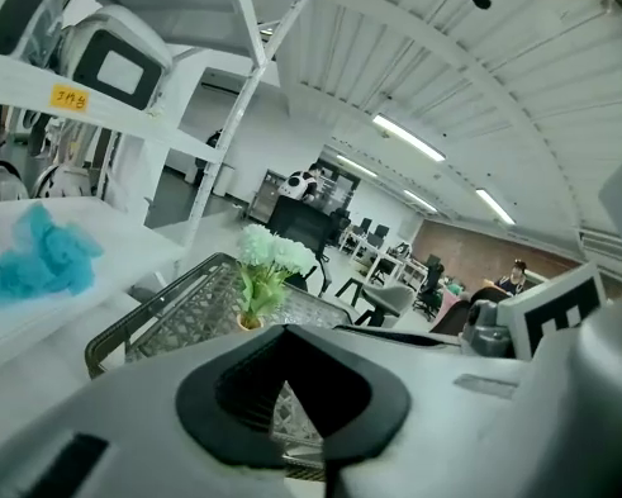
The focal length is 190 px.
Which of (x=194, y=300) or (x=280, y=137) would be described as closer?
(x=194, y=300)

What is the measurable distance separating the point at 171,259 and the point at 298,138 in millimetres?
4228

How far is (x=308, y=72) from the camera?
2.341 m

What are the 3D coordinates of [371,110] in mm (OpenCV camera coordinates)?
(1114, -2312, 2786)

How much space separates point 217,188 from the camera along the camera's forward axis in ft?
12.134

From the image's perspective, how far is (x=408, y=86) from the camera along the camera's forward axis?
6.107ft

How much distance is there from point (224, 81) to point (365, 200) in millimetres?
4441

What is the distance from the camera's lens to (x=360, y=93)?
2.433 m

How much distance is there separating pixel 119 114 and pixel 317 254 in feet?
4.398

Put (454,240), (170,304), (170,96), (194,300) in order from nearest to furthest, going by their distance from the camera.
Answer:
(170,304), (194,300), (170,96), (454,240)

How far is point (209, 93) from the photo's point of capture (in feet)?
10.442

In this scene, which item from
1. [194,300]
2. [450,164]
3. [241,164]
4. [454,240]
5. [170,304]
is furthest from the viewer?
[454,240]

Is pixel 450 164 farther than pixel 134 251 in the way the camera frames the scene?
Yes

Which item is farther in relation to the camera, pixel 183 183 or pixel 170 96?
pixel 183 183

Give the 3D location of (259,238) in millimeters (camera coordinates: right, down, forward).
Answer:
(-74, -14, 266)

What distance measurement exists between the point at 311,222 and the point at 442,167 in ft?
11.825

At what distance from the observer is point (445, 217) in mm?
4974

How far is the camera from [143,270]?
446 millimetres

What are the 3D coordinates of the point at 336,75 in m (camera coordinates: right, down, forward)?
(0.470, -2.517, 2.198)

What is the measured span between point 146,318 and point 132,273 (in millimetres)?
198

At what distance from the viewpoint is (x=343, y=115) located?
10.755 ft

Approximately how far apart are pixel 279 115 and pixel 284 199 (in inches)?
138.35

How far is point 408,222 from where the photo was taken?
513.4 cm
